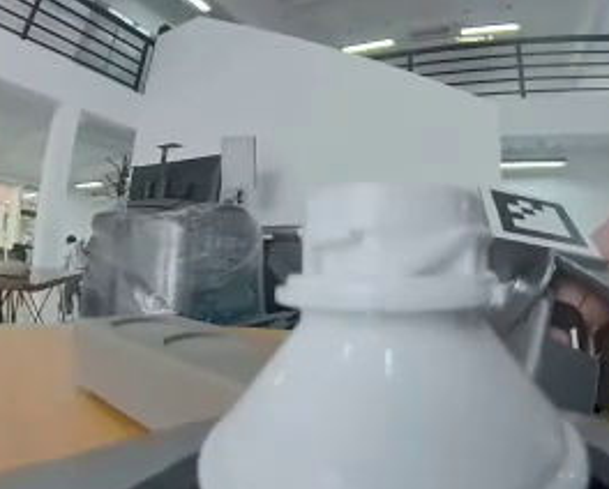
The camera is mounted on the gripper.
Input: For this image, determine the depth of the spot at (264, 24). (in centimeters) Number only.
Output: 785.7
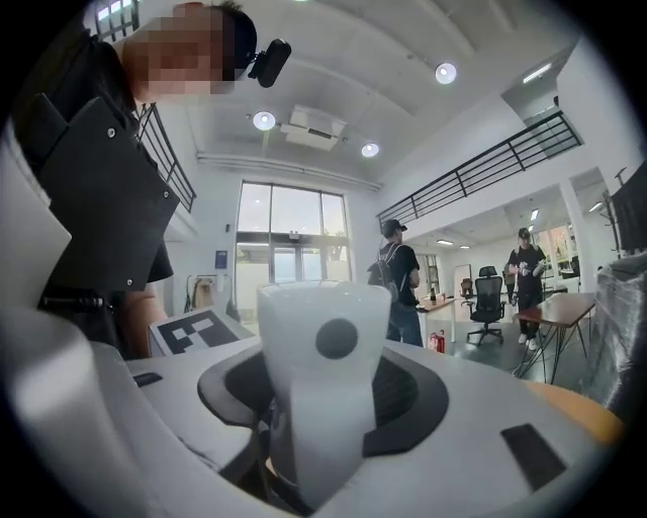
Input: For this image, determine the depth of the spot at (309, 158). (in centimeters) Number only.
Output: 580.7
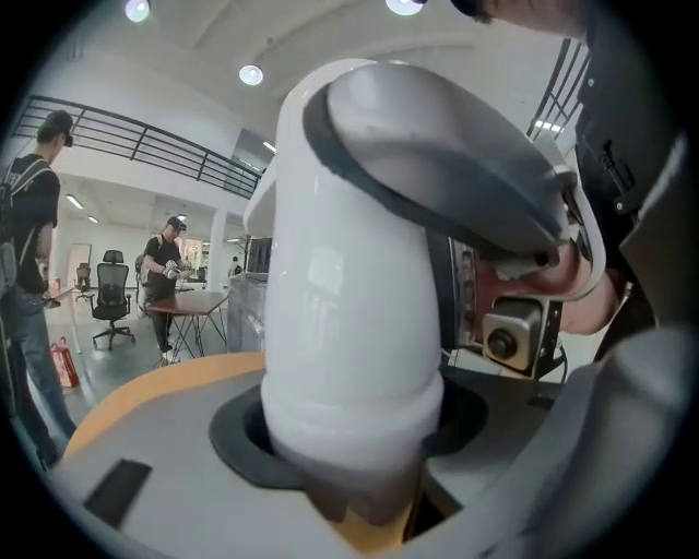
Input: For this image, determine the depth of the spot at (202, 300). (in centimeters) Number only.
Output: 189.4
